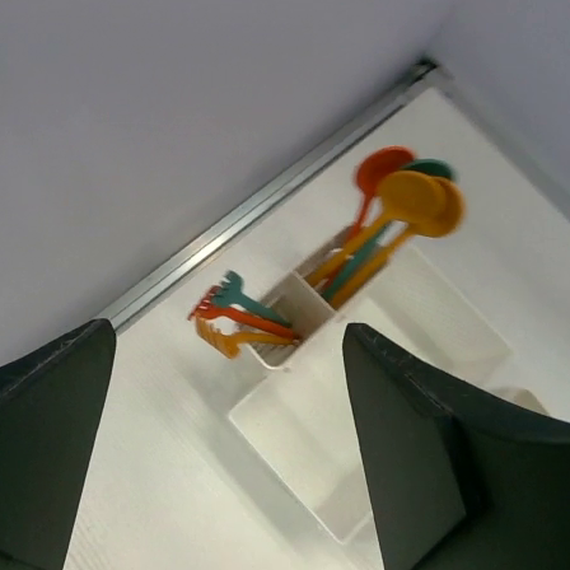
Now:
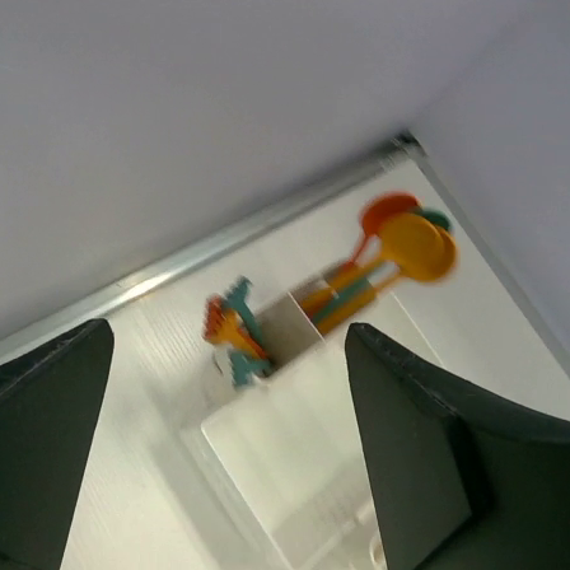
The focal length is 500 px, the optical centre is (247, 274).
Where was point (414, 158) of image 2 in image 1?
[435, 85]
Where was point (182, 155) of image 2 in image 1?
[161, 154]
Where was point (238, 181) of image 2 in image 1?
[237, 158]
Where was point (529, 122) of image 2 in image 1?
[558, 20]
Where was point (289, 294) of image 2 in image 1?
[294, 271]
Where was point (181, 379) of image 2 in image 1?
[218, 362]
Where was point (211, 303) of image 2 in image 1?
[204, 299]
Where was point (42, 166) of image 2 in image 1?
[15, 204]
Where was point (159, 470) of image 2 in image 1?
[209, 450]
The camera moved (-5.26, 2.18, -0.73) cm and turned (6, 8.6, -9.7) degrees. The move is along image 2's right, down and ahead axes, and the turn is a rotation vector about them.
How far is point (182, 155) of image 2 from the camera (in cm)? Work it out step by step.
In image 1: (161, 154)
Lens distortion: small
Without the rotation = (161, 154) rotated by (-6, -8.6, 9.7) degrees = (102, 186)
Shift in x = 102 − 182 = -80 px
Pixels from centre = 102 − 247 = -145 px
Depth = (focal length × move right − pixels from centre × move ahead) / shift = (500 × (-5.26) − (-145) × (-0.73)) / (-80) = (-2630 − 105.85) / (-80) = -2735.85 / (-80) = 34.2 cm
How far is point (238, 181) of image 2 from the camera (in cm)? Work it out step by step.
In image 1: (237, 158)
Lens distortion: small
Without the rotation = (237, 158) rotated by (-6, -8.6, 9.7) degrees = (178, 205)
Shift in x = 178 − 238 = -60 px
Pixels from centre = 178 − 247 = -69 px
Depth = (focal length × move right − pixels from centre × move ahead) / shift = (500 × (-5.26) − (-69) × (-0.73)) / (-60) = (-2630 − 50.37) / (-60) = -2680.37 / (-60) = 44.7 cm
